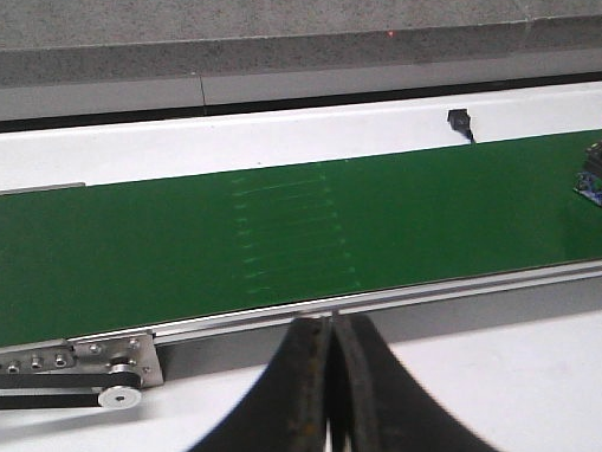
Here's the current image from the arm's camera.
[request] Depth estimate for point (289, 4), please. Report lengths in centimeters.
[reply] Looks like 65.7 cm.
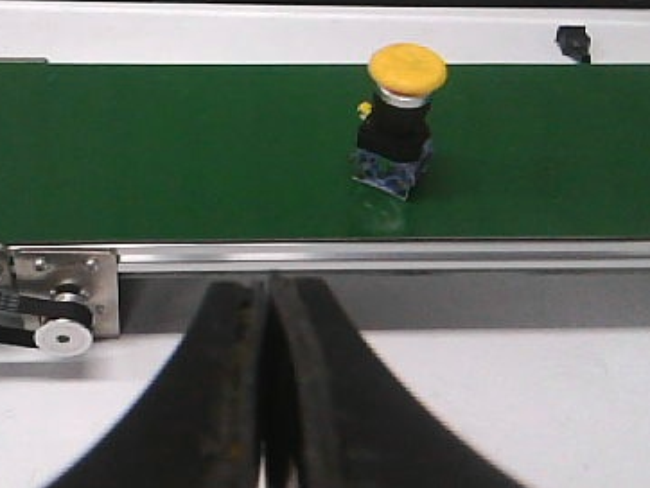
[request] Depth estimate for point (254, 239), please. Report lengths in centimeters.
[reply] Looks like 43.9 cm.
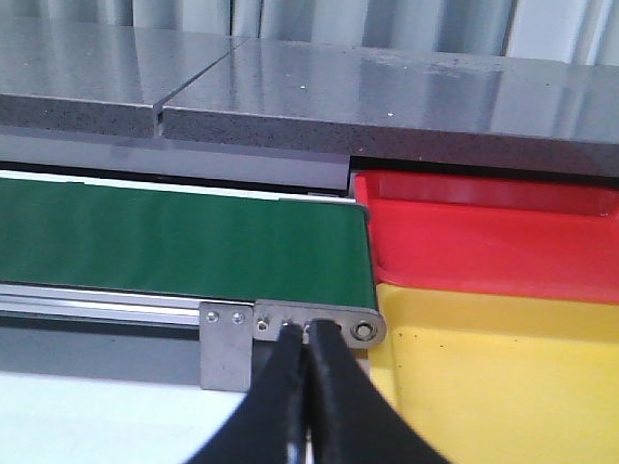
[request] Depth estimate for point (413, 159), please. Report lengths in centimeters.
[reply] Looks like 60.4 cm.
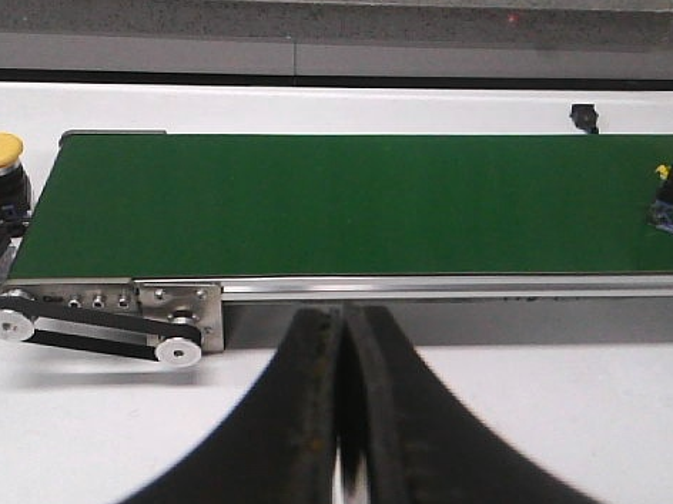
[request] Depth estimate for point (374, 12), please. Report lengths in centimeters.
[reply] Looks like 65.2 cm.
